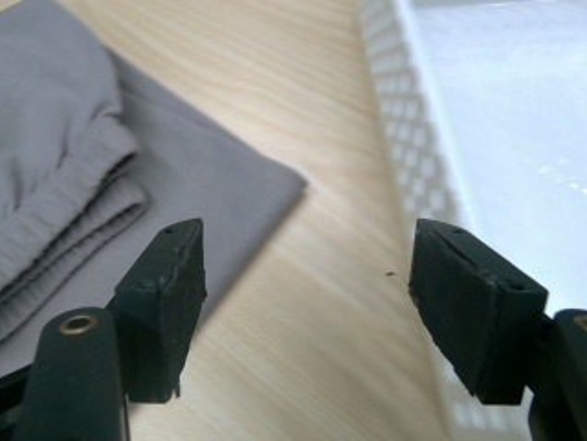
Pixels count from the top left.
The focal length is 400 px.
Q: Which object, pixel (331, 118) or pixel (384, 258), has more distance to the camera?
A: pixel (331, 118)
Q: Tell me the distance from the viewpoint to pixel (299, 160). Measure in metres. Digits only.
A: 0.228
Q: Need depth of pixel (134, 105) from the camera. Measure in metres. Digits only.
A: 0.241
